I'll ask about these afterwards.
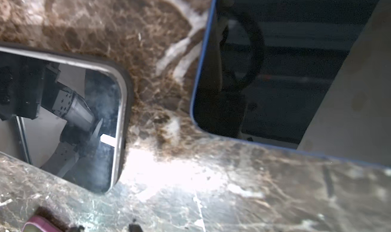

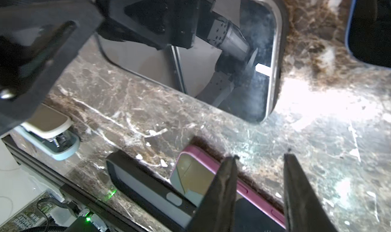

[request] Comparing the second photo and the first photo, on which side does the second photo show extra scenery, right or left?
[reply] left
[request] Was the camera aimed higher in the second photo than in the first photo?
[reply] no
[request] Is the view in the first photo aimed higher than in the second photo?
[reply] yes
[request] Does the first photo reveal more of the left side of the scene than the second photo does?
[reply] no
